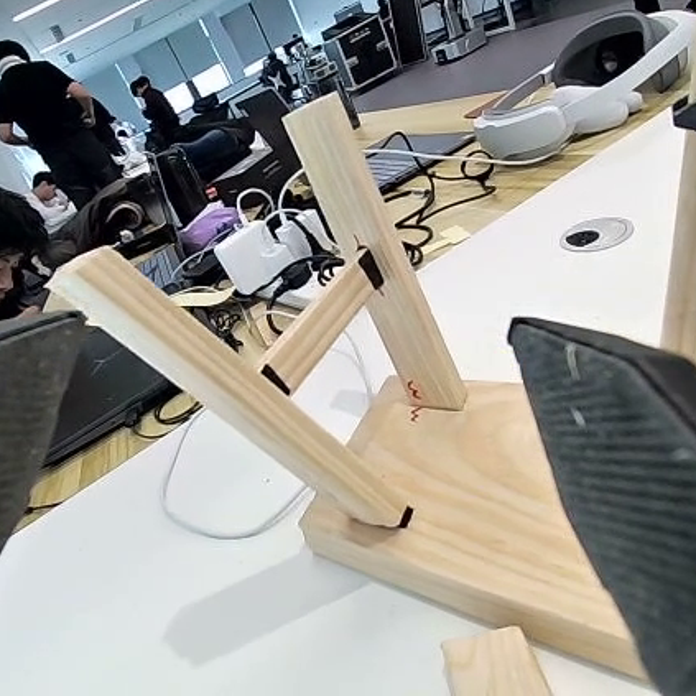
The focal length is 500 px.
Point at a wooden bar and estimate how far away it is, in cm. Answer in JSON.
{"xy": [99, 283], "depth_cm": 17.0}
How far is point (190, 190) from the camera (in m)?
1.15
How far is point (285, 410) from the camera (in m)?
0.23
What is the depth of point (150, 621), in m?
0.35
